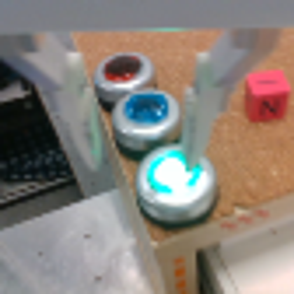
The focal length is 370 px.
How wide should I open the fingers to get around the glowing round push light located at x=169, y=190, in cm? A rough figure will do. 6
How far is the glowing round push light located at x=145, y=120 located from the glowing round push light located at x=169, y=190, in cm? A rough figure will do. 8
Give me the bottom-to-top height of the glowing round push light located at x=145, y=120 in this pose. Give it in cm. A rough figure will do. 4
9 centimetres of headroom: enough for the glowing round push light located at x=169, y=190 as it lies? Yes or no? Yes
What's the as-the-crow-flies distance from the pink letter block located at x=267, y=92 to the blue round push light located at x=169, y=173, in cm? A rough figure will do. 13
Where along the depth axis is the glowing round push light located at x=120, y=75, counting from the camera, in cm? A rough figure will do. 39
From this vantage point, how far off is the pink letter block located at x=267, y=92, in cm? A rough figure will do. 35
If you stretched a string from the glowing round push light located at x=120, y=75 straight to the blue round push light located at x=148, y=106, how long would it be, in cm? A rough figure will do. 6
